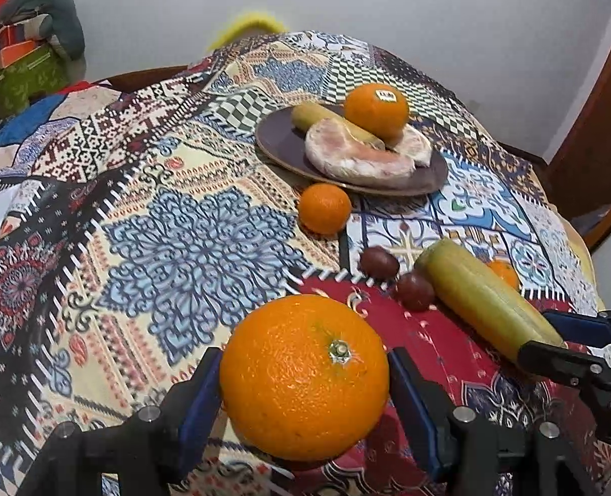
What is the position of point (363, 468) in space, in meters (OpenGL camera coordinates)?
(0.025, -0.094, -0.107)

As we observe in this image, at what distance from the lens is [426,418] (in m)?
0.070

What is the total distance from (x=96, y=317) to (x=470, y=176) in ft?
1.188

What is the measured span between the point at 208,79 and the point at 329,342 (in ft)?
1.353

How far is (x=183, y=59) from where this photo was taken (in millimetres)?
1208

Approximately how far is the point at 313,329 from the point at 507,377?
137 mm

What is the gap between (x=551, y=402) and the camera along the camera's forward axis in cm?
12.9

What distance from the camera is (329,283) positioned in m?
0.184

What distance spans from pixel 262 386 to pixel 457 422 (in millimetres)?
56

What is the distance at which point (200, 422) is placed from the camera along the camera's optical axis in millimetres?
74

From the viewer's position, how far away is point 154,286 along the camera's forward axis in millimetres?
160

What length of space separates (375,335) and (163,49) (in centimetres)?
158.9

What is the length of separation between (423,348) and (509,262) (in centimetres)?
13.4

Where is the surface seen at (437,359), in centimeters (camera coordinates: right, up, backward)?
(7.3, -6.0, -15.2)

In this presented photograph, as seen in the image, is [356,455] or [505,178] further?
[505,178]

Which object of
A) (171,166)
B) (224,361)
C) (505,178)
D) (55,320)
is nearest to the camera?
(224,361)

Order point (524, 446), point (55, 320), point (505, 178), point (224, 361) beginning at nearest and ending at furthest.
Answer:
1. point (524, 446)
2. point (224, 361)
3. point (55, 320)
4. point (505, 178)

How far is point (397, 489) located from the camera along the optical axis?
0.328 feet

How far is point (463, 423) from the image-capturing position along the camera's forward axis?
0.210ft

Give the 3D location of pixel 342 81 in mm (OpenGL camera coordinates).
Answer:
(63, 289, -478)

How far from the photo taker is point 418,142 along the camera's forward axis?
0.299 metres

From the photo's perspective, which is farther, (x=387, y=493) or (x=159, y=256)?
(x=159, y=256)

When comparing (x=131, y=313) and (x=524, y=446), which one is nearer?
(x=524, y=446)
